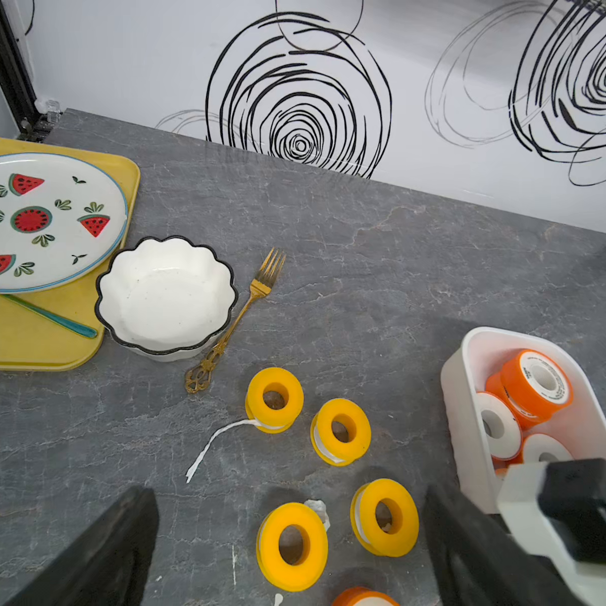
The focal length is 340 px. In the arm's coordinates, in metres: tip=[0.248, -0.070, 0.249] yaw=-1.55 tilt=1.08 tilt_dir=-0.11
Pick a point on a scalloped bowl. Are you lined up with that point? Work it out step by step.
Scalloped bowl: at (166, 291)
Going straight down, the gripper lands at: (221, 535)
Error right in the picture ≈ -0.088 m
Error up in the picture ≈ 0.223 m
Picture right, in the arm's axes = (cos(yaw), sin(yaw)) = (cos(-1.55), sin(-1.55)) = (0.021, -1.000)
Picture up, in the arm's axes = (-sin(yaw), cos(yaw)) = (1.000, 0.021)
Move = error right * picture right + error up * picture up = -0.088 * (0.021, -1.000) + 0.223 * (1.000, 0.021) = (0.221, 0.093) m
Goal = tip + move = (0.248, -0.070) + (0.221, 0.093) = (0.469, 0.023) m
Distance to move = sqrt(0.221^2 + 0.093^2) = 0.240 m
Lined up (within 0.02 m)? 0.240 >= 0.02, so no
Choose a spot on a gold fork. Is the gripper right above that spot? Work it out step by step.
Gold fork: at (199, 375)
Going straight down, the gripper lands at: (221, 535)
Error right in the picture ≈ -0.038 m
Error up in the picture ≈ 0.134 m
Picture right, in the arm's axes = (cos(yaw), sin(yaw)) = (cos(-1.55), sin(-1.55)) = (0.021, -1.000)
Picture up, in the arm's axes = (-sin(yaw), cos(yaw)) = (1.000, 0.021)
Move = error right * picture right + error up * picture up = -0.038 * (0.021, -1.000) + 0.134 * (1.000, 0.021) = (0.133, 0.041) m
Goal = tip + move = (0.248, -0.070) + (0.133, 0.041) = (0.381, -0.029) m
Distance to move = sqrt(0.133^2 + 0.041^2) = 0.139 m
Lined up (within 0.02 m)? 0.139 >= 0.02, so no
